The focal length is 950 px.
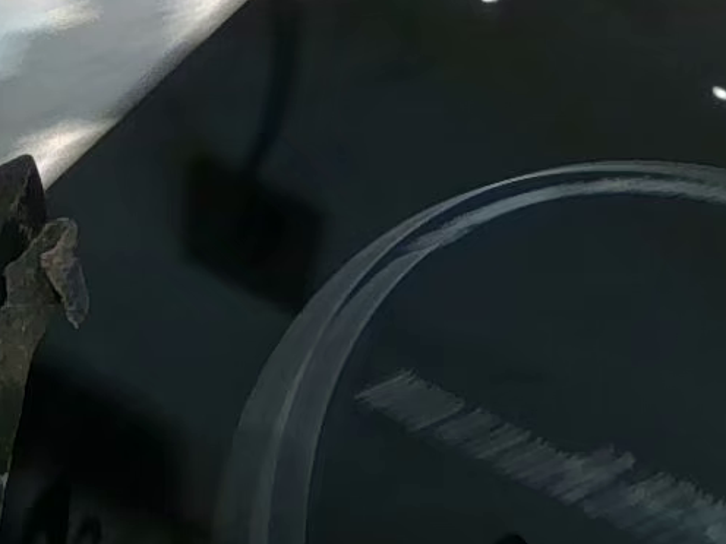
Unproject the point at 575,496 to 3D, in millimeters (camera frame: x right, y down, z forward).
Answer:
(38, 40, 172)

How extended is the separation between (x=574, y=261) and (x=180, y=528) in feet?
0.33

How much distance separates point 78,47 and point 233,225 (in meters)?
0.07

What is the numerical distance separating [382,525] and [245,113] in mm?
102

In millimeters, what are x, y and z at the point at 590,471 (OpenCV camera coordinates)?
(41, 36, 175)

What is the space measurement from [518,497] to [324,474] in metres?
0.04

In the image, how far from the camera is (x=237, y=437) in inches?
6.69

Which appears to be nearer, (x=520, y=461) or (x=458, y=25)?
(x=520, y=461)

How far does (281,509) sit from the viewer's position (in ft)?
0.54

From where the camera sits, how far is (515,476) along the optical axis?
0.565ft

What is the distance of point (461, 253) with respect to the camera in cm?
20.2

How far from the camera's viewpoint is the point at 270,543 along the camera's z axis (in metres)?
0.16

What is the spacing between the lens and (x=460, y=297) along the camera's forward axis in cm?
19.5

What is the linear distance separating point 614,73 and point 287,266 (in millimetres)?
110

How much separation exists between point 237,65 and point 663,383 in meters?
0.12

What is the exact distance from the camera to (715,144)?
23.5 centimetres

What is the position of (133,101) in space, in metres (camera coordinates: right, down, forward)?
(-0.054, -0.040, 0.218)

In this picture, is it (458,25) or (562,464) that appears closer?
(562,464)

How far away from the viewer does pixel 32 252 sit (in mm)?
107

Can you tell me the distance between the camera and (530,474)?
0.568ft
